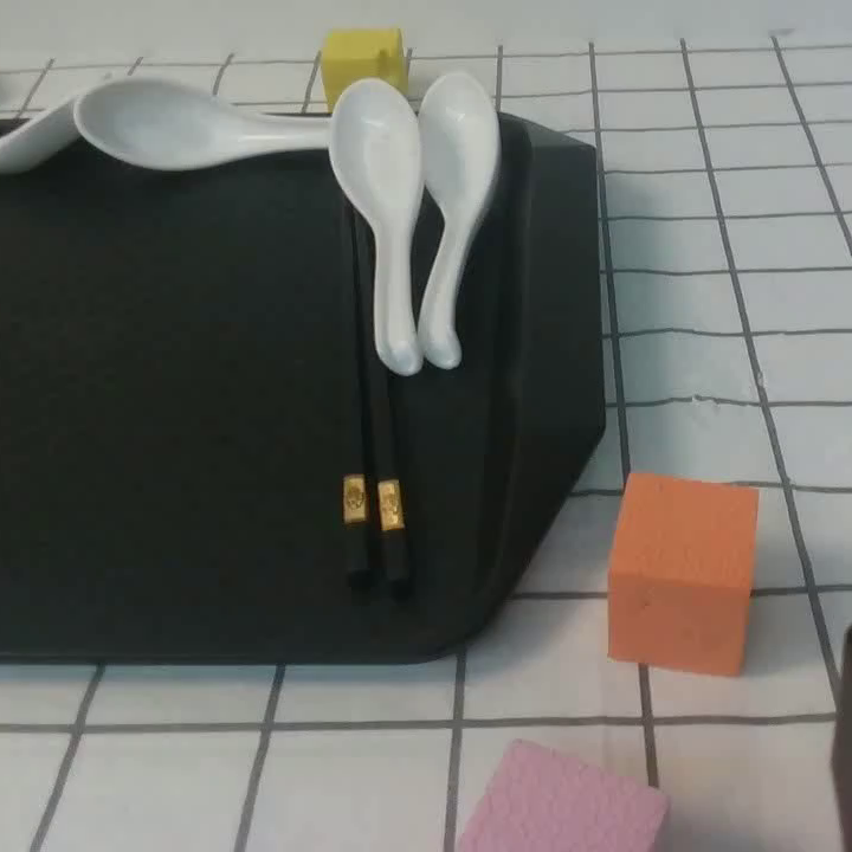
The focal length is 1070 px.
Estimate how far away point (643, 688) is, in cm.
28.0
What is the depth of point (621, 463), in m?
0.34
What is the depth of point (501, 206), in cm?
43.7
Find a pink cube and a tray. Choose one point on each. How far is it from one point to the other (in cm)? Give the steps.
Pink cube: pixel (563, 804), depth ≈ 21.9 cm
Tray: pixel (42, 414), depth ≈ 36.9 cm
Difference in the image plane ≈ 19.2 cm
Depth difference = 36.9 - 21.9 = 15.0 cm
Distance = √(difference in the image plane² + depth difference²) = √(19.2² + 15.0²) = 24.4 cm
